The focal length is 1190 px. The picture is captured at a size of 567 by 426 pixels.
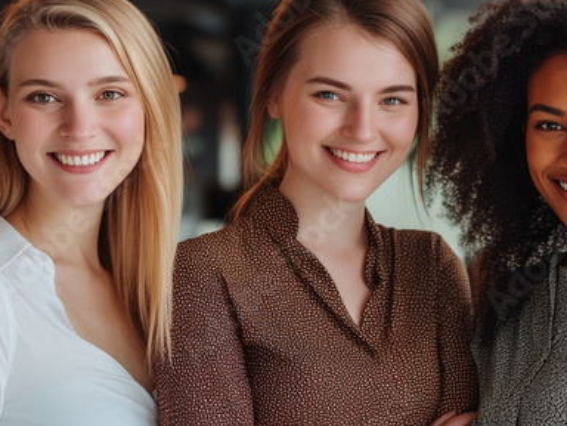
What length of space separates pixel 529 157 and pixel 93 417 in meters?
0.69

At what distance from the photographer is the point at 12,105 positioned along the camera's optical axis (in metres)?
1.69

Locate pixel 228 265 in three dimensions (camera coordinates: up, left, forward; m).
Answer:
(-0.08, 0.08, 1.73)

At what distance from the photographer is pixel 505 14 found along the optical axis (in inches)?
68.9

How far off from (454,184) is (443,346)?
295 millimetres

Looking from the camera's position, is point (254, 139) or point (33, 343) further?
point (254, 139)

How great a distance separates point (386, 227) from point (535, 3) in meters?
0.41

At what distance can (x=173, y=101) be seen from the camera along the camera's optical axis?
5.84ft

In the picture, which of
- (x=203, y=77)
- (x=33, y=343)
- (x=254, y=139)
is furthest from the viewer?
(x=203, y=77)

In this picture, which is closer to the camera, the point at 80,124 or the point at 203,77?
the point at 80,124

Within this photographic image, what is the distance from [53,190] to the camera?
1.68 meters

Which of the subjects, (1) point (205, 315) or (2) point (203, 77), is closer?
(1) point (205, 315)

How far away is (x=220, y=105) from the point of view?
9.45m

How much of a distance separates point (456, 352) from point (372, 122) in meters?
0.37

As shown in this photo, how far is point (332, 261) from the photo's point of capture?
179 cm

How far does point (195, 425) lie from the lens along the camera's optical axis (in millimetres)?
1590

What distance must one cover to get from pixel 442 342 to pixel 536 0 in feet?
1.71

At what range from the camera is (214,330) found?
1.67 meters

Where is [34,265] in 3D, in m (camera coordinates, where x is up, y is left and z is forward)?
(-0.07, 0.33, 1.65)

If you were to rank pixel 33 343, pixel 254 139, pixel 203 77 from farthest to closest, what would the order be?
pixel 203 77
pixel 254 139
pixel 33 343

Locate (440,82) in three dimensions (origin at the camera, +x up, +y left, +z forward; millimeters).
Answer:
(201, -242, 1828)

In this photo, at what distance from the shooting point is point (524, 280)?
1.81 meters

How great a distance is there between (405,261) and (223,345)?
1.08ft
